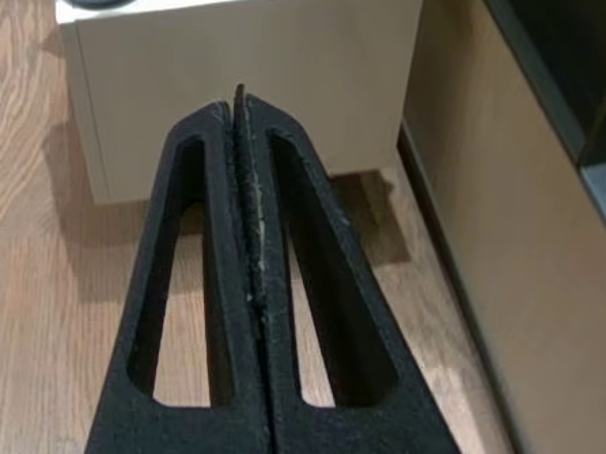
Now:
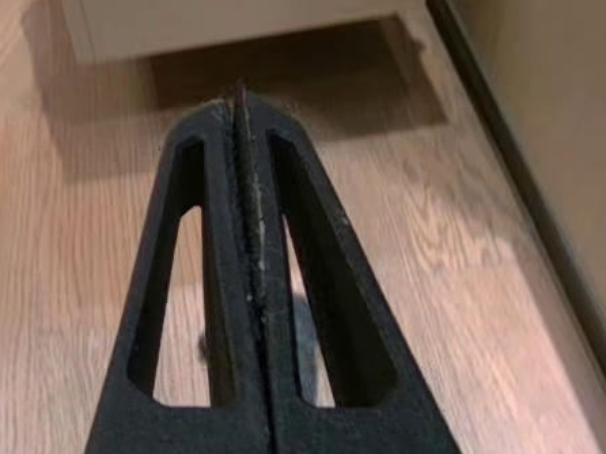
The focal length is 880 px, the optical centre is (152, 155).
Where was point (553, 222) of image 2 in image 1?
[493, 362]
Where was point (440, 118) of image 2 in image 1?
[404, 257]
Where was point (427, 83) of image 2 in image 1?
[394, 223]
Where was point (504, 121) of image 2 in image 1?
[457, 268]
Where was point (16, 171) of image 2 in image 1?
[38, 291]
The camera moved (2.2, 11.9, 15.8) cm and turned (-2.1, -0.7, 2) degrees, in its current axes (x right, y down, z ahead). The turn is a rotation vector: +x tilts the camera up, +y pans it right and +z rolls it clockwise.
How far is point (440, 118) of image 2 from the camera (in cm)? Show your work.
Match in image 1: (404, 257)
Lens distortion: small
Corrected for the turn = (404, 257) rotated by (2.1, 0.7, -2) degrees = (418, 216)
Disparity in y = 216 - 118 = 98 px
Pixels from centre = 216 - 155 = 61 px
Depth = (focal length * move down - pixels from centre * move ahead) / disparity = (880 * 11.9 - 61 * 15.8) / 98 = (10472 - 963.8) / 98 = 9508.2 / 98 = 97.0 cm
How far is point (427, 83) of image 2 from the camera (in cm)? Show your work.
Match in image 1: (394, 223)
Lens distortion: small
Corrected for the turn = (394, 223) rotated by (2.1, 0.7, -2) degrees = (407, 182)
Disparity in y = 182 - 83 = 99 px
Pixels from centre = 182 - 155 = 27 px
Depth = (focal length * move down - pixels from centre * move ahead) / disparity = (880 * 11.9 - 27 * 15.8) / 99 = (10472 - 426.6) / 99 = 10045.4 / 99 = 101.5 cm
